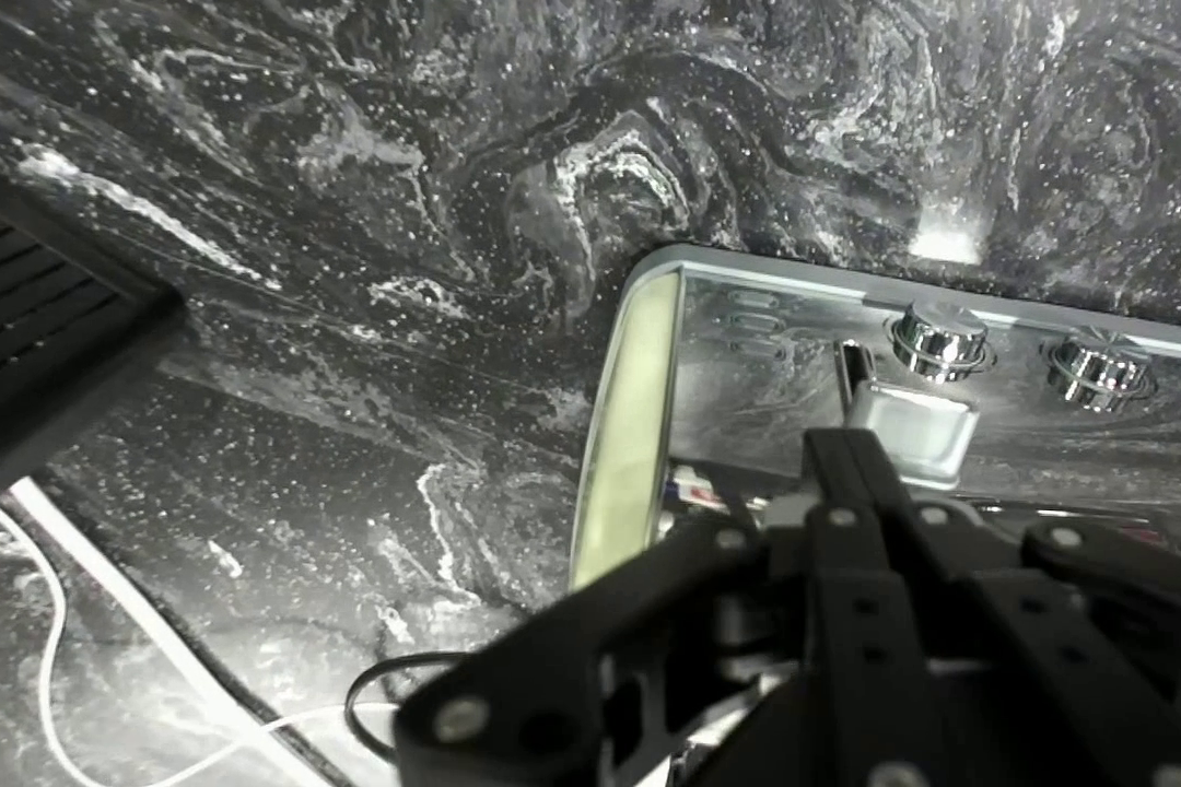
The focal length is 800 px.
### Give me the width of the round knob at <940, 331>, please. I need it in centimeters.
2.9cm

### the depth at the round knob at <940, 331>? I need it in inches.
10.4in

